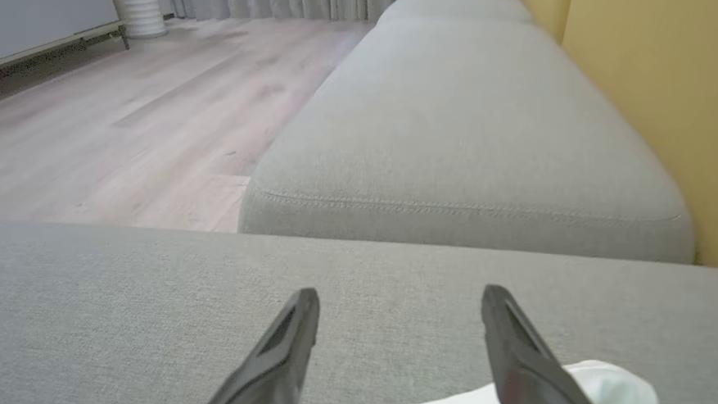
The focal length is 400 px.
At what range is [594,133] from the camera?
55.8cm

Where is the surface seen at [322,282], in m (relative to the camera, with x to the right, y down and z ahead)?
(-0.027, 0.058, 0.289)

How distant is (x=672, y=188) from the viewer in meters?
0.465

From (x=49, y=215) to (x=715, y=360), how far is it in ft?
4.491

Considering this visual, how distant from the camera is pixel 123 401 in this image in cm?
20.5

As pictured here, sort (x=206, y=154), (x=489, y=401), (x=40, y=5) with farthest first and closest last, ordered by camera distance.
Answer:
(x=40, y=5) > (x=206, y=154) > (x=489, y=401)

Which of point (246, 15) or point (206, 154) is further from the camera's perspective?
point (246, 15)

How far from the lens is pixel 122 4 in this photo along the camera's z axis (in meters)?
2.741

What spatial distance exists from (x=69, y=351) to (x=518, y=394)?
10.50 inches

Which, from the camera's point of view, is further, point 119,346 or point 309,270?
point 309,270

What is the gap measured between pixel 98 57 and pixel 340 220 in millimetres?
2715

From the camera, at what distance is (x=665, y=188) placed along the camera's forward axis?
1.499 feet

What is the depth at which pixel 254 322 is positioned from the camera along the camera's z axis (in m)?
0.252

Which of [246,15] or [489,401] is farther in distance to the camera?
[246,15]

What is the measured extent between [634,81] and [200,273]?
2.532 ft

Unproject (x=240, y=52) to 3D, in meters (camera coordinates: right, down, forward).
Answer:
(-0.681, -0.849, 2.563)

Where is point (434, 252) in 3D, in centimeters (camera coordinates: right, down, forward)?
(6.2, 4.1, 32.5)

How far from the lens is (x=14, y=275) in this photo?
31.4 cm

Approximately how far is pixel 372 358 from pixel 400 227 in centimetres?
25.3

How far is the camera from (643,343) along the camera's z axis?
22.3 centimetres

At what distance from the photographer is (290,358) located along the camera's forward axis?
3.22 inches

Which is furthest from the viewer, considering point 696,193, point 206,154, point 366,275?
point 206,154

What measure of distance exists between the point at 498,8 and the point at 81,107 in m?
1.709
